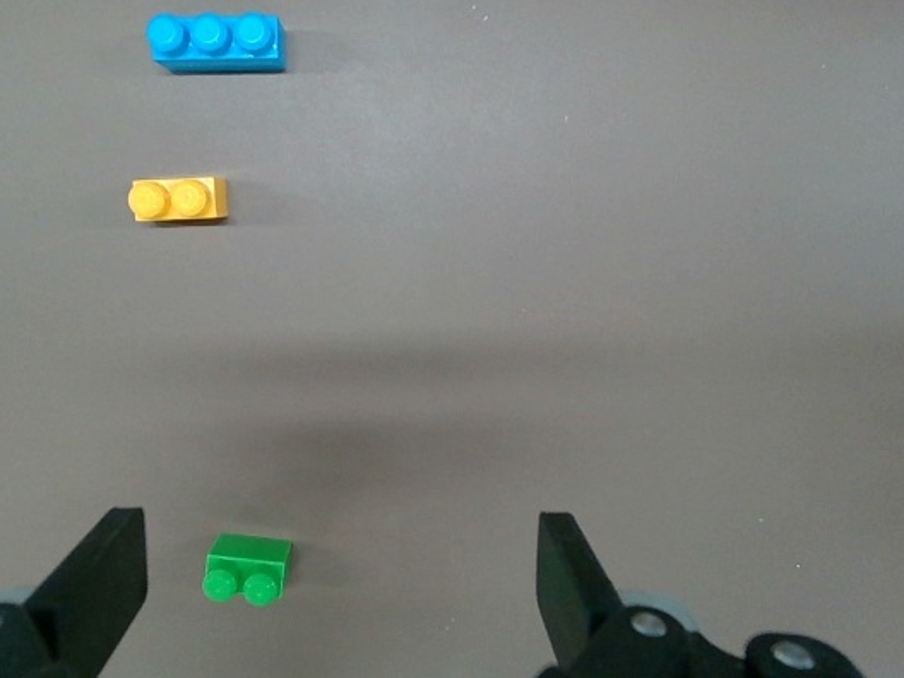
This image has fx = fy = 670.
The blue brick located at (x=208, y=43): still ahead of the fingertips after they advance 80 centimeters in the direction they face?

No

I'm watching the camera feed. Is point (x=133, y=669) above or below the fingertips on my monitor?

Below

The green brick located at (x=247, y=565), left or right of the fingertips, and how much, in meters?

0.101 meters to the left

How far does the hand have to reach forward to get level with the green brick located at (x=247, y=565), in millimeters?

343 millimeters

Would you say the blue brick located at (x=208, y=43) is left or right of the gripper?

Left

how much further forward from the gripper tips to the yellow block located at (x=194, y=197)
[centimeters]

33.5 centimeters

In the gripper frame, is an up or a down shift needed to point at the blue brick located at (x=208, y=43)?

Up

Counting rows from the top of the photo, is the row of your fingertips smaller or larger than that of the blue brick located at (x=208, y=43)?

Larger

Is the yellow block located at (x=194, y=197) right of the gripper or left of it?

Left

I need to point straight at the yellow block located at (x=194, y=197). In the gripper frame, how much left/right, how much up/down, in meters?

0.133 meters to the left, then 0.090 meters up

